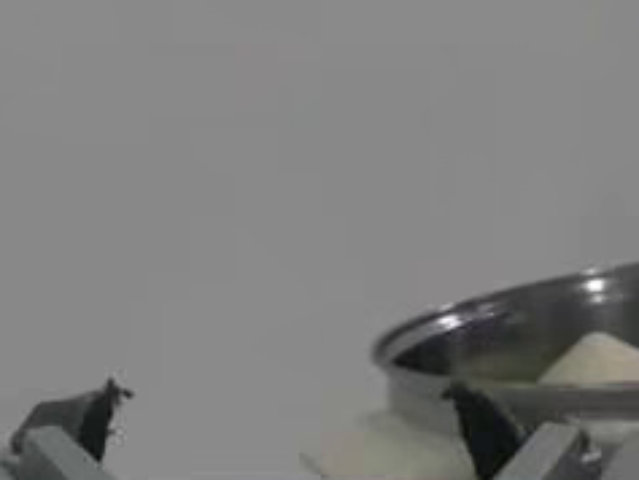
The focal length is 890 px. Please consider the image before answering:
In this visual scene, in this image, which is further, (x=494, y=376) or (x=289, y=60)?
(x=289, y=60)

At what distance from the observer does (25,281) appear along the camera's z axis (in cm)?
63.0

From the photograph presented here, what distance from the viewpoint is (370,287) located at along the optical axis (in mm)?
698

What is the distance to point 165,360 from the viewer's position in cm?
65.9

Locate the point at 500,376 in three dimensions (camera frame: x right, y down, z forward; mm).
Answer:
(86, 66, 446)

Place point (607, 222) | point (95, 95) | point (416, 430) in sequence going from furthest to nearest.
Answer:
point (607, 222)
point (95, 95)
point (416, 430)

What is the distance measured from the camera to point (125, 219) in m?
0.647

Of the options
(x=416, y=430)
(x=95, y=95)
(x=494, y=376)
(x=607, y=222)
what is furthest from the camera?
(x=607, y=222)

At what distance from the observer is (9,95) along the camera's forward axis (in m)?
0.622

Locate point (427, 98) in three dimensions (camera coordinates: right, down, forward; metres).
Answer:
(0.082, -0.111, 0.706)

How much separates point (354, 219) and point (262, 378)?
5.52 inches

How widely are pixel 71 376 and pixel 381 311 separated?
9.47 inches

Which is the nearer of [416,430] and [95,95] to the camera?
[416,430]

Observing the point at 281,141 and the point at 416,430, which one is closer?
the point at 416,430

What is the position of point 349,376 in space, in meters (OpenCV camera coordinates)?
(0.021, 0.104, 0.696)

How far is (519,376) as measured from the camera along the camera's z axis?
452 millimetres

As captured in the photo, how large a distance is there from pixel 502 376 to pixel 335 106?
303 mm

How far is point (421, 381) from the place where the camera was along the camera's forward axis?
31.2 centimetres

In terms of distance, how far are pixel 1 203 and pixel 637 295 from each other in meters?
0.423

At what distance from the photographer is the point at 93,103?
2.094 feet

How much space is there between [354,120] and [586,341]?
291mm

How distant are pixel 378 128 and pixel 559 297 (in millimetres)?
258

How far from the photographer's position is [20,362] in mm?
631
